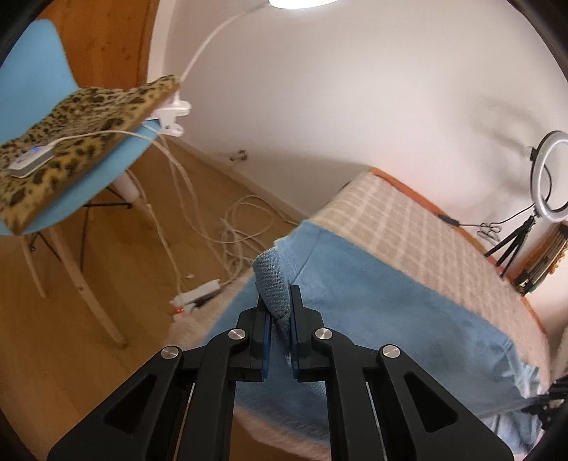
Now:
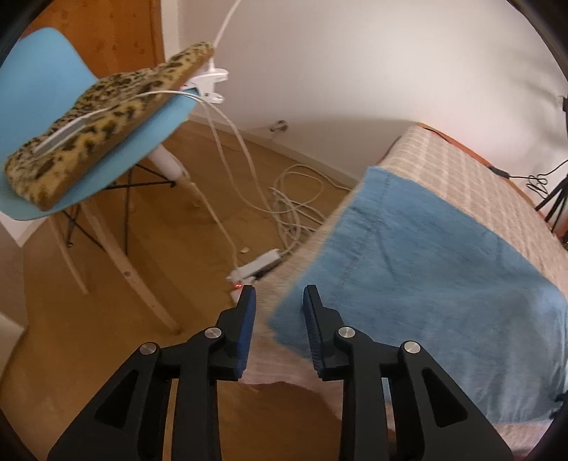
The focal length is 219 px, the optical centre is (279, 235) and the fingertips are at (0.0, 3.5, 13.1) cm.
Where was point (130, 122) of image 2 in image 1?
[90, 161]
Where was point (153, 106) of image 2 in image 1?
[111, 144]
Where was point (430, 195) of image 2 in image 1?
[358, 250]
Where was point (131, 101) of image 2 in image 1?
[94, 138]
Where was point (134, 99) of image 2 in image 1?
[96, 136]
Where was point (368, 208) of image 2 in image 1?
[297, 257]
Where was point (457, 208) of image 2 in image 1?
[385, 263]
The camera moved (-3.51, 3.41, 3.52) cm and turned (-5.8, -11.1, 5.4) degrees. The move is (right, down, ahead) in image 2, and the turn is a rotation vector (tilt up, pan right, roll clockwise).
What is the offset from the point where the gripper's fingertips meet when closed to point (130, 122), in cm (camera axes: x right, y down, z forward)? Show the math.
Same point in image 1: (90, 161)
Lens distortion: too large to triangulate
Estimated depth ≈ 17.2 cm
Right of the camera ≈ -16.1 cm
Down from the camera ≈ -12.1 cm
From the fingertips = (right, down, depth) − fingertips = (-16.1, -12.1, 17.2) − (0.0, 3.5, 13.1) = (-16.1, -15.6, 4.1) cm
Between the fingers? no
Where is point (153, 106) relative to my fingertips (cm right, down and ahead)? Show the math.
Same point in image 1: (111, 144)
Lens distortion: too large to triangulate
Estimated depth ≈ 19.5 cm
Right of the camera ≈ -15.1 cm
Down from the camera ≈ -15.4 cm
From the fingertips = (right, down, depth) − fingertips = (-15.1, -15.4, 19.5) − (0.0, 3.5, 13.1) = (-15.1, -18.9, 6.4) cm
Between the fingers? no
